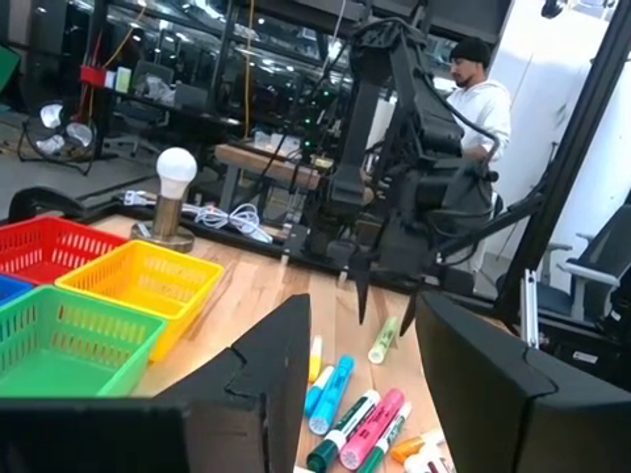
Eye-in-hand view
[request] Please give distance of pixel (381, 262) from pixel (397, 350).
(A) 51in
(B) 6in
(C) 25in
(D) 12in
[reply] B
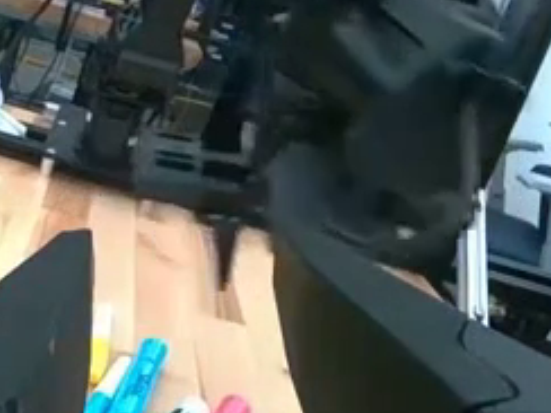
[request] Please give distance of pixel (25, 208) from pixel (357, 280).
(A) 47in
(B) 100in
(C) 11in
(D) 22in
[reply] D
